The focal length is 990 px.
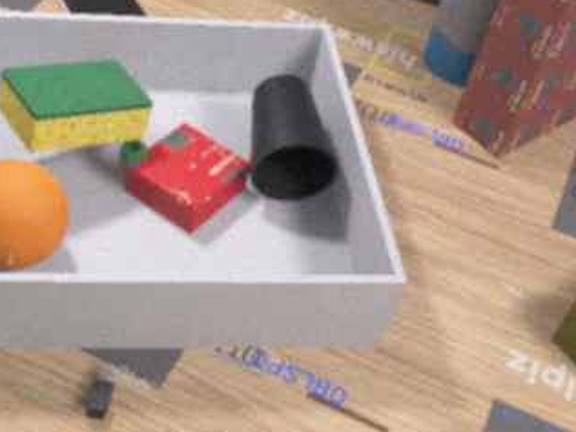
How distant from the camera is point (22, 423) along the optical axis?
2.126ft

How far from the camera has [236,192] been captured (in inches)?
32.41

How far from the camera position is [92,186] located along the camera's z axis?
2.649ft

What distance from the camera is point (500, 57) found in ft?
2.89

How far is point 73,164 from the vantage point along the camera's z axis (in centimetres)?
82.1

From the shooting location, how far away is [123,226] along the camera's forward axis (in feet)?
2.57
